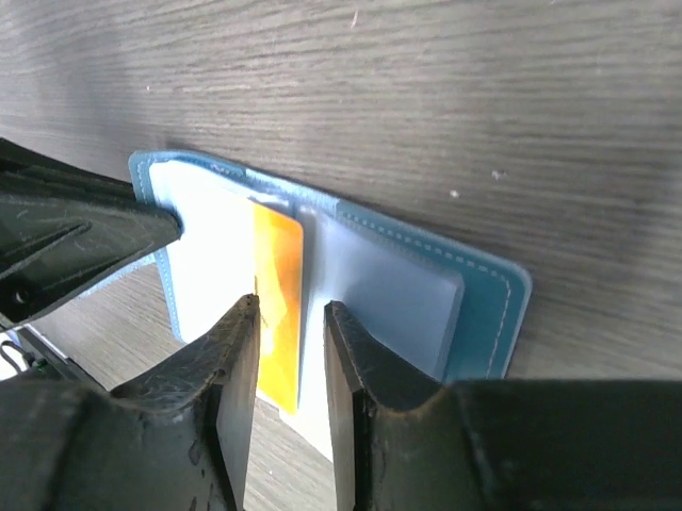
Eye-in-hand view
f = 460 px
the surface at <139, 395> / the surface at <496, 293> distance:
8.9 cm.
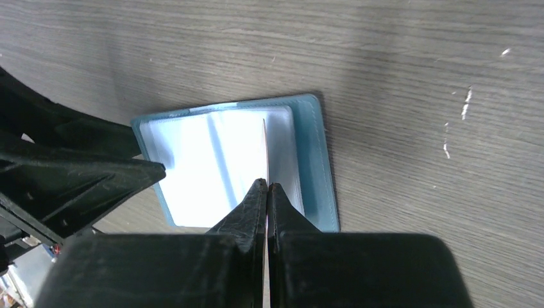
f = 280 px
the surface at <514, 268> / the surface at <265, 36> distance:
19.6 cm.
